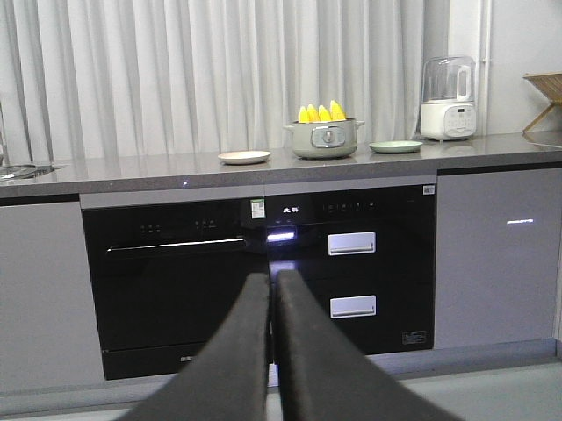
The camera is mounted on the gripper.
From the camera, how far is the point at (219, 313), in feet? Tell me briefly.
Measured from the camera, the point at (219, 313) is 4.9 ft away.

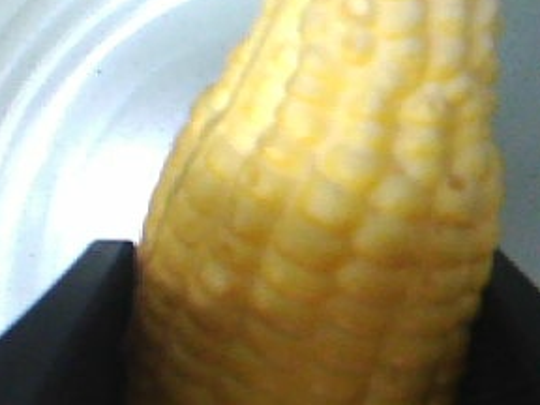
From the camera, how far is the point at (259, 40), in feet? Tell me briefly.
Measured from the camera, the point at (259, 40) is 0.3 ft away.

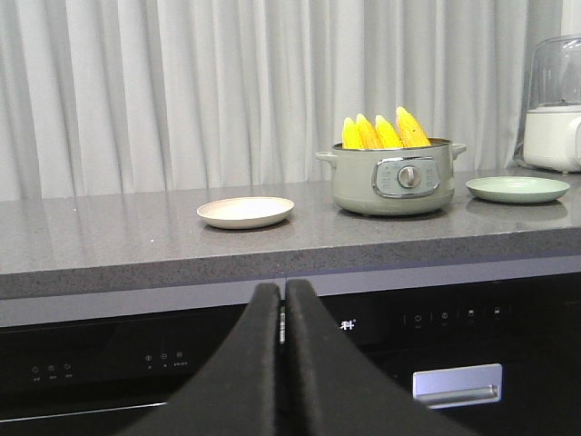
From the camera, how far is the point at (356, 44), in feet? Tell me briefly.
Measured from the camera, the point at (356, 44) is 4.1 ft away.

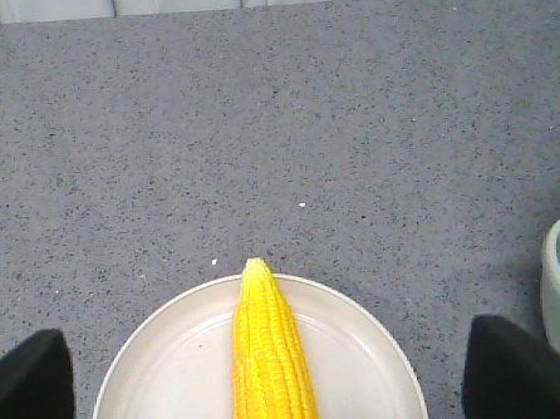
From the camera, how far is the point at (310, 380), in feet? Tell me briefly.
Measured from the camera, the point at (310, 380) is 1.2 ft away.

